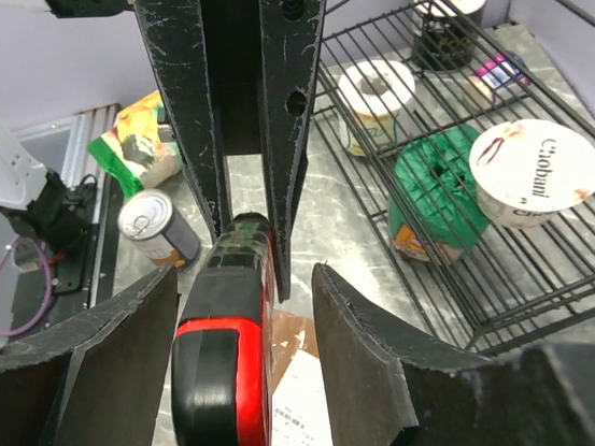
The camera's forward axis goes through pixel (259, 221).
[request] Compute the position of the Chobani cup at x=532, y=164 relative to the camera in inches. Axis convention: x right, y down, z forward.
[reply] (9.1, -1.9, 13.9)
